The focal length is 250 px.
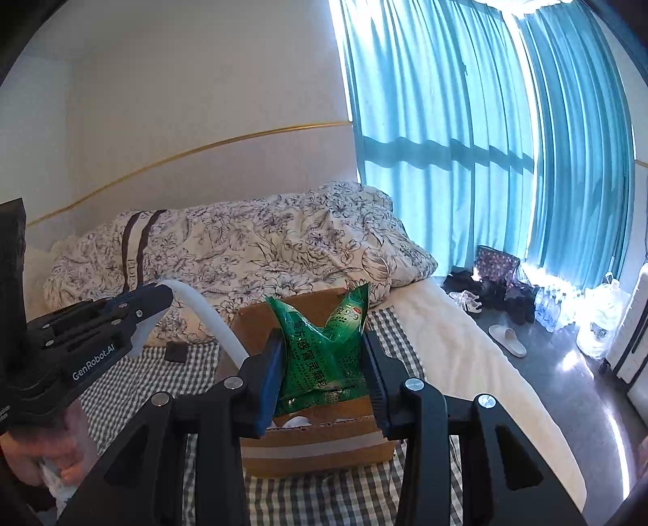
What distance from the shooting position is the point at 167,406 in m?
0.060

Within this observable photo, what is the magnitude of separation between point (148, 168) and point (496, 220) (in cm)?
240.2

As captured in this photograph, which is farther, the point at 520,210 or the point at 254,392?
the point at 520,210

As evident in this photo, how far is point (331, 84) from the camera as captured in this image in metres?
1.056

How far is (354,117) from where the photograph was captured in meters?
1.178

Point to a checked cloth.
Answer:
[308, 498]

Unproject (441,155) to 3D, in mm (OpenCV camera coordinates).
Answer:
(728, -723, 1309)

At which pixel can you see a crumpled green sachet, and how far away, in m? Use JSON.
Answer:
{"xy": [320, 352], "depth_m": 0.108}

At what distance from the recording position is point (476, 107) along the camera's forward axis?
116.8 cm

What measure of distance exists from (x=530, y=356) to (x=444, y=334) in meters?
1.074

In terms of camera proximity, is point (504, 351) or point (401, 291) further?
point (504, 351)

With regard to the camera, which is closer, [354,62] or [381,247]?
[381,247]

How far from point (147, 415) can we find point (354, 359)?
0.293 feet

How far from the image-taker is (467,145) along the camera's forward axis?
1288 millimetres

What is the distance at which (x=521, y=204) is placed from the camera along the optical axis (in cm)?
147.1

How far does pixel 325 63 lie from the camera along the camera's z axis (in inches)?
39.16

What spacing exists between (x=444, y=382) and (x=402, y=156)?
1314 millimetres

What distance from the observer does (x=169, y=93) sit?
0.957 meters

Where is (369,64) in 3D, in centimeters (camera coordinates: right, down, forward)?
(26.0, -118.5, 104.8)
